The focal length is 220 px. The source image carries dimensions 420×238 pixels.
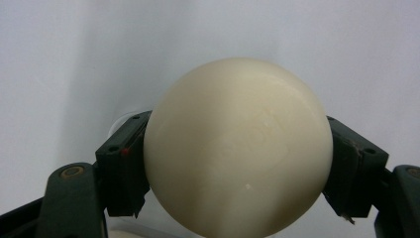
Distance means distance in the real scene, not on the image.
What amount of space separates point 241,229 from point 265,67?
0.180 feet

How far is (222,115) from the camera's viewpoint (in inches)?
2.64

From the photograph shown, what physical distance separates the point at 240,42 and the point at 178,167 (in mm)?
109

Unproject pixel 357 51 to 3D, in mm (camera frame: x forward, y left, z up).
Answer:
(146, -101, 47)

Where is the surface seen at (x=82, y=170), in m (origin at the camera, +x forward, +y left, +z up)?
(0.067, 0.040, -0.016)

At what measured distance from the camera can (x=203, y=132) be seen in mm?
68

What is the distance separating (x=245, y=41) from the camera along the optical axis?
149 mm

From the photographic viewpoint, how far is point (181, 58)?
0.502ft

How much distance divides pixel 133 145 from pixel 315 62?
0.133m

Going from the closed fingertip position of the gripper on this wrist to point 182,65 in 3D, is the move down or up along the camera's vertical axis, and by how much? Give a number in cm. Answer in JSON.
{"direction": "up", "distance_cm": 4.6}

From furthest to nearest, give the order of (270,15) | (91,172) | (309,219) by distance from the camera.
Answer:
(309,219) > (270,15) > (91,172)

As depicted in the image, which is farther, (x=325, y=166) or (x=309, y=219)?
(x=309, y=219)

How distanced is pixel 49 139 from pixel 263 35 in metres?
0.180

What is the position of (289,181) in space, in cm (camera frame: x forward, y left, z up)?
(7.0, -2.6, -2.0)

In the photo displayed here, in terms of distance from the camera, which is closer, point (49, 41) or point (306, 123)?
point (306, 123)

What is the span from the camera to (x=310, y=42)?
0.147 meters

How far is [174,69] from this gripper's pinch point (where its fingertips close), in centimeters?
6.9

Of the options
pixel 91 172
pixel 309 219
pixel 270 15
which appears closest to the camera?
pixel 91 172

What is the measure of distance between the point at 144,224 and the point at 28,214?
13.1cm

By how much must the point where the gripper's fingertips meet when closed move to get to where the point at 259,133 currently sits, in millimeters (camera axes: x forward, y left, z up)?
(-46, -6, 3)

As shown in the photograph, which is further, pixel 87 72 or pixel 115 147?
pixel 87 72

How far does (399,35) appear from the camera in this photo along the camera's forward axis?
0.471ft

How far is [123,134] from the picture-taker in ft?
0.259

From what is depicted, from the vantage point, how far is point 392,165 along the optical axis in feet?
0.516

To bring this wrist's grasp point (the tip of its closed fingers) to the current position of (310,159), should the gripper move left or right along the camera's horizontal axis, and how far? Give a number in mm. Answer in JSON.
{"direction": "right", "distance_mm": 23}

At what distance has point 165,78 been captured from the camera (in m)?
0.156

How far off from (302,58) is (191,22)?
8.1cm
